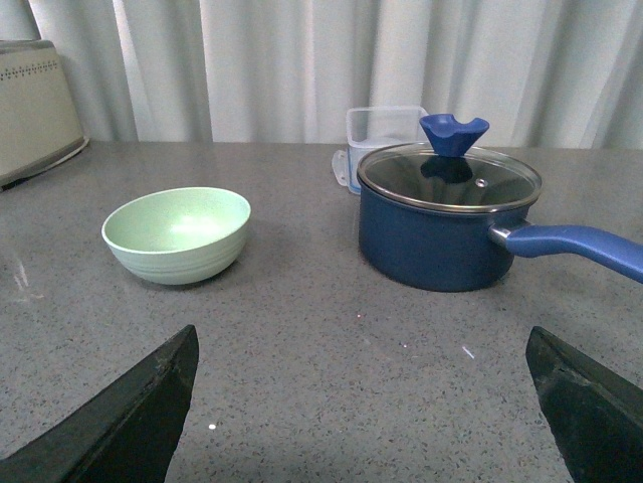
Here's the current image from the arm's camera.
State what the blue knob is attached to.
The glass lid
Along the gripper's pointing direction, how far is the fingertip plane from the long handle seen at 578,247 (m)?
0.154
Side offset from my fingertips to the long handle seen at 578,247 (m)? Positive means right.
0.162
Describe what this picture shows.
A pale green bowl, a dark blue pan with a glass lid, and a clear plastic container sit on a speckled grey surface in front of a white curtain, with two dark gripper fingers in the foreground.
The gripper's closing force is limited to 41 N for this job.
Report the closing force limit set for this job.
The closing force limit is 41 N.
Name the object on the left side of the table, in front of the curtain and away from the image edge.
It is a pale green bowl.
